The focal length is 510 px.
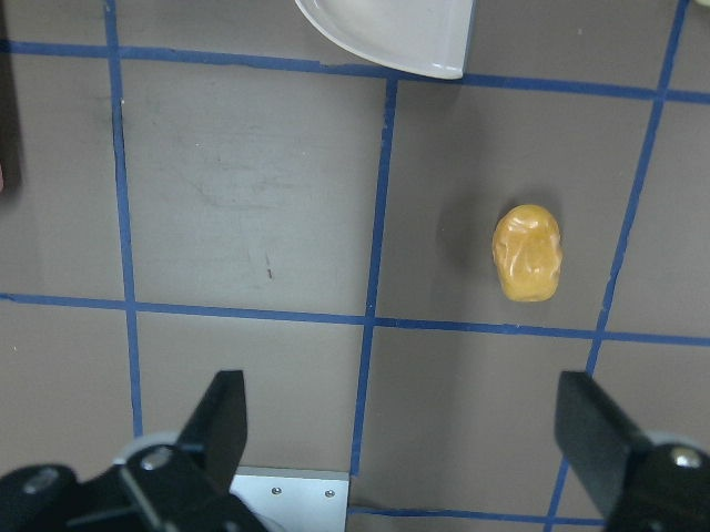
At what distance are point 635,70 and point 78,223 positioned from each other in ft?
1.707

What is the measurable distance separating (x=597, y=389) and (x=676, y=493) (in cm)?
3.7

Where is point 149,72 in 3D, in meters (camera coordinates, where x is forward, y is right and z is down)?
(0.435, -0.179, -0.163)

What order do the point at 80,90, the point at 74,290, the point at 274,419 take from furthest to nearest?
the point at 274,419 → the point at 74,290 → the point at 80,90

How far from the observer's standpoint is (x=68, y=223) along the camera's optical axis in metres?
0.469

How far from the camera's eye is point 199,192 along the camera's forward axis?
18.35 inches

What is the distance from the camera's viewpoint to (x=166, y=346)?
0.506 metres

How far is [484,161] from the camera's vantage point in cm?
47.0

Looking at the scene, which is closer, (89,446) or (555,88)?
(555,88)

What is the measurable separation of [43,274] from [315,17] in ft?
1.125

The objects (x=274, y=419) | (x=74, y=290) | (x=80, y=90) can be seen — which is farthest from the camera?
(x=274, y=419)

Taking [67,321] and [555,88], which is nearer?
[555,88]

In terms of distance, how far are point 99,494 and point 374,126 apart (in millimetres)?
403

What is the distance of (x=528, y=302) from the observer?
18.68 inches

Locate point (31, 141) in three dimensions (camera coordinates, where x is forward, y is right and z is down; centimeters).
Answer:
(44.8, -28.7, -10.8)

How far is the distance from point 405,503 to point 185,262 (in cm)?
35.2

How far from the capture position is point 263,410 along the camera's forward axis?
1.740 ft

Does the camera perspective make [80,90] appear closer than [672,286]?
Yes

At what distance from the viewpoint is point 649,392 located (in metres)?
0.541

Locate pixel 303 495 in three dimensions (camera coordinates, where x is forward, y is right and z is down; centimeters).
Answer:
(55.2, -6.1, 25.0)

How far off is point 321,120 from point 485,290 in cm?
22.6

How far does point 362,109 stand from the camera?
1.488 feet

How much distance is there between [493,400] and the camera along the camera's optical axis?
1.755 feet
